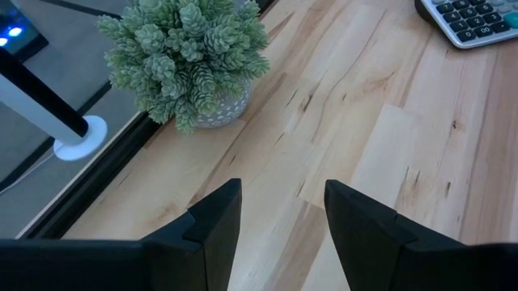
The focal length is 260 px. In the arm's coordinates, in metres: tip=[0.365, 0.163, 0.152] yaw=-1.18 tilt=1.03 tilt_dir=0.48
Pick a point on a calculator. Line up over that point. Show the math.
Calculator: pixel (477, 23)
Spot straight below the gripper: (300, 275)
Offset right in the picture ≈ 0.255 m
Offset up in the picture ≈ 0.281 m
Picture right, in the arm's axes = (cos(yaw), sin(yaw)) = (cos(-1.18), sin(-1.18)) = (0.381, -0.925)
Picture up, in the arm's axes = (-sin(yaw), cos(yaw)) = (0.925, 0.381)
Move = offset right × picture right + offset up × picture up = 0.255 × (0.381, -0.925) + 0.281 × (0.925, 0.381) = (0.357, -0.129) m
Target = tip + move = (0.365, 0.163) + (0.357, -0.129) = (0.722, 0.034) m
Length of the move = √(0.357² + (-0.129)²) = 0.380 m
Already lined up (within 0.02 m)? 0.380 ≥ 0.02, so no
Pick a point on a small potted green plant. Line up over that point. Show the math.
Small potted green plant: pixel (184, 59)
Spot straight below the gripper: (300, 275)
Offset right in the picture ≈ -0.083 m
Offset up in the picture ≈ 0.153 m
Picture right, in the arm's axes = (cos(yaw), sin(yaw)) = (cos(-1.18), sin(-1.18)) = (0.381, -0.925)
Picture up, in the arm's axes = (-sin(yaw), cos(yaw)) = (0.925, 0.381)
Move = offset right × picture right + offset up × picture up = -0.083 × (0.381, -0.925) + 0.153 × (0.925, 0.381) = (0.110, 0.135) m
Target = tip + move = (0.365, 0.163) + (0.110, 0.135) = (0.475, 0.298) m
Length of the move = √(0.110² + 0.135²) = 0.174 m
Already lined up (within 0.02 m)? 0.174 ≥ 0.02, so no
